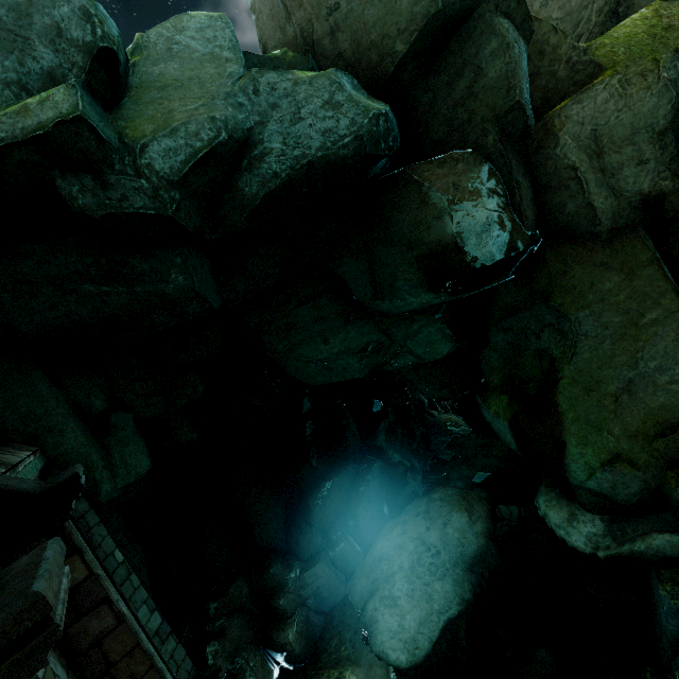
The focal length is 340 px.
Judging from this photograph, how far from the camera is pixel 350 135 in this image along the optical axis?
6422 mm

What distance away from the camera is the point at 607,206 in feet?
24.1

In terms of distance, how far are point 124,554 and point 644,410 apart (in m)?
12.3

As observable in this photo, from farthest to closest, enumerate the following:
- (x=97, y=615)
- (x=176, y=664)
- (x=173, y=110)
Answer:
1. (x=176, y=664)
2. (x=173, y=110)
3. (x=97, y=615)

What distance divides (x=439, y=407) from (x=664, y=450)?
24.8 m

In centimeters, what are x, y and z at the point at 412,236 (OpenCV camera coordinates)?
(166, -236, 776)

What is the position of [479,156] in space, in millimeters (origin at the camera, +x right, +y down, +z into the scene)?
(3013, -3952, 7332)

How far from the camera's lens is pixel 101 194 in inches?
217

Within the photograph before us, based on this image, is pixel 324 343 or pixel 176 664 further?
pixel 324 343

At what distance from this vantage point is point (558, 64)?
302 inches

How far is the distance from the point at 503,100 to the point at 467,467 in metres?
21.6

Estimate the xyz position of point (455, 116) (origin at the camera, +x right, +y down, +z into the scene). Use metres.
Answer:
(2.46, -4.73, 7.19)

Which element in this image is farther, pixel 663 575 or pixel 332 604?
pixel 332 604

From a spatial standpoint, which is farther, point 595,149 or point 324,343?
point 324,343

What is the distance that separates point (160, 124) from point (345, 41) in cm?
398

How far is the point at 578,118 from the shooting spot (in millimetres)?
7078

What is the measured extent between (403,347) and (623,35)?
868 centimetres

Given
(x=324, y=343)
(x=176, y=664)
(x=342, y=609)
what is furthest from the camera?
(x=342, y=609)

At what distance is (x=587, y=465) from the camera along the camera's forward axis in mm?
7348

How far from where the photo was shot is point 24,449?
19.8ft

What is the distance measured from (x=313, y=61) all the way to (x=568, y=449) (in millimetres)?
10017

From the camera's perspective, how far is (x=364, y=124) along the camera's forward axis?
641 cm

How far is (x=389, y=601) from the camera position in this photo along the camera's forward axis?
10.0m
